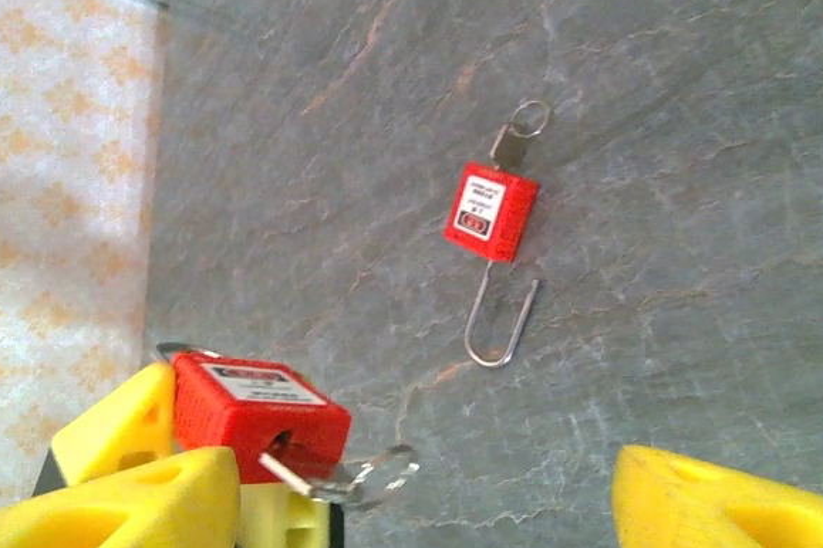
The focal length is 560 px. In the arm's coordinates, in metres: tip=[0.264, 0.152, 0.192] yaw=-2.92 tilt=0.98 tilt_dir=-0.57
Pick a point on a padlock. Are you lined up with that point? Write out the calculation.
Padlock: pixel (252, 406)
Spot straight below the gripper: (758, 410)
Offset right in the picture ≈ -0.062 m
Offset up in the picture ≈ 0.008 m
Picture right, in the arm's axes = (cos(yaw), sin(yaw)) = (cos(-2.92), sin(-2.92)) = (-0.976, -0.220)
Picture up, in the arm's axes = (-sin(yaw), cos(yaw)) = (0.220, -0.976)
Move = offset right × picture right + offset up × picture up = -0.062 × (-0.976, -0.220) + 0.008 × (0.220, -0.976) = (0.062, 0.006) m
Goal = tip + move = (0.264, 0.152) + (0.062, 0.006) = (0.326, 0.158) m
Distance to move = √(0.062² + 0.006²) = 0.062 m
Lined up (within 0.02 m)? 0.062 ≥ 0.02, so no
